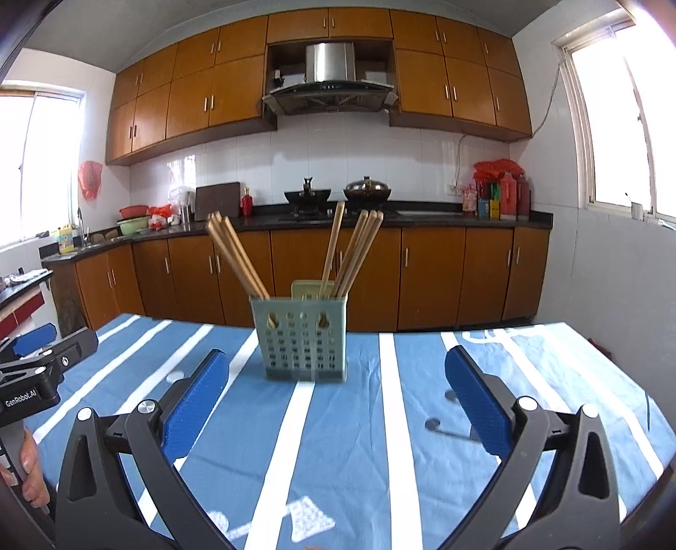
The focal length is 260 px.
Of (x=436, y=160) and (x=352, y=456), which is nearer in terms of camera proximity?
(x=352, y=456)

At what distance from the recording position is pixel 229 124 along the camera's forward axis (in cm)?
149.5

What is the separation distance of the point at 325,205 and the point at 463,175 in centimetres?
117.7

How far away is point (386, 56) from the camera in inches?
59.45

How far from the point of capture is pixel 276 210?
1.98 m

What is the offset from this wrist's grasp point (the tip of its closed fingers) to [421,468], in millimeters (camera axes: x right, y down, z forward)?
(90, 177, 89)

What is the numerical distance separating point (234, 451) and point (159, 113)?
2279 millimetres

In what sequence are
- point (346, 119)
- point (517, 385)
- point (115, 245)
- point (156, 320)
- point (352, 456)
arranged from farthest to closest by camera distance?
point (346, 119)
point (115, 245)
point (156, 320)
point (517, 385)
point (352, 456)

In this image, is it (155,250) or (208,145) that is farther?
(208,145)

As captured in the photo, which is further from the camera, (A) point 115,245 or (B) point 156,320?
(A) point 115,245

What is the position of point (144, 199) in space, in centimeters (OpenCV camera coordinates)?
(-190.9, -73.6, 197.2)

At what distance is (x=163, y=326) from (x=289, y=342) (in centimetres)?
39.3

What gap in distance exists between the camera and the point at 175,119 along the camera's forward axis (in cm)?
142.4

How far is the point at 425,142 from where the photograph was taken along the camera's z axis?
71.34 inches

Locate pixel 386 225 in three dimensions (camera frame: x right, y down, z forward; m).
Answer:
(0.273, -0.277, 1.445)

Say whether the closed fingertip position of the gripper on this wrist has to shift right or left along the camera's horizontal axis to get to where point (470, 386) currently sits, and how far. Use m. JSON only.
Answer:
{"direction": "right", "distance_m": 0.049}

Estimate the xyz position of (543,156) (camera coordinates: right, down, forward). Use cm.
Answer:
(153.9, -88.6, 134.6)

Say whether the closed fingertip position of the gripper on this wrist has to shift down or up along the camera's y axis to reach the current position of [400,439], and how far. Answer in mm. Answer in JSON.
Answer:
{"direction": "down", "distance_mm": 163}

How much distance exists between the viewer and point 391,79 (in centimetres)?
150.7

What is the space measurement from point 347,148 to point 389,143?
33.4 centimetres

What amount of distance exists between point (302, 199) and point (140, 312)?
4.997 feet

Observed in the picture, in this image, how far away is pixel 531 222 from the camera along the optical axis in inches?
58.32

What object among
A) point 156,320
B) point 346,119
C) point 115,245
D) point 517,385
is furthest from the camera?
point 346,119

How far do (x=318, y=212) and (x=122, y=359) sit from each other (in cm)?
143.9

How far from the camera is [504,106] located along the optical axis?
1.35 meters

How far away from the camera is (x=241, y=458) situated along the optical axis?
23.2 centimetres

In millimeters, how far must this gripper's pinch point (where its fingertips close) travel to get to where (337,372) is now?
272
